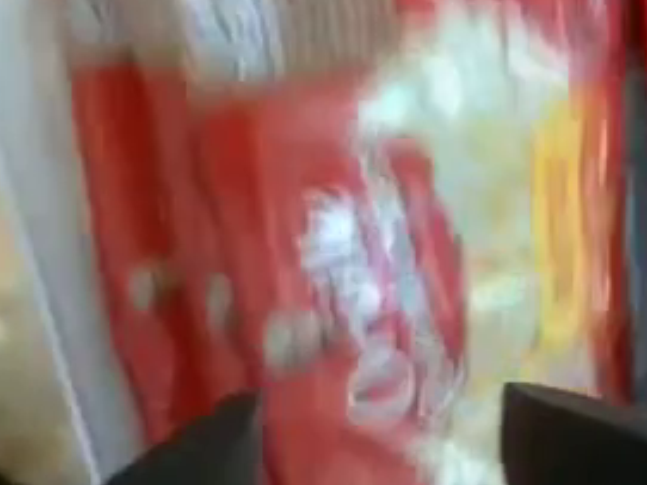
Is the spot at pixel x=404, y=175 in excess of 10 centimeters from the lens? yes
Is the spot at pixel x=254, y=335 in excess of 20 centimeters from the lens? no
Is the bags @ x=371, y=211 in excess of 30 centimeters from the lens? no
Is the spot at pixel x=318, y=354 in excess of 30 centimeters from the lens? no
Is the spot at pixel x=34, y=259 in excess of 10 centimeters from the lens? yes
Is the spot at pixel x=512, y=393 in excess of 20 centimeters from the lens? no
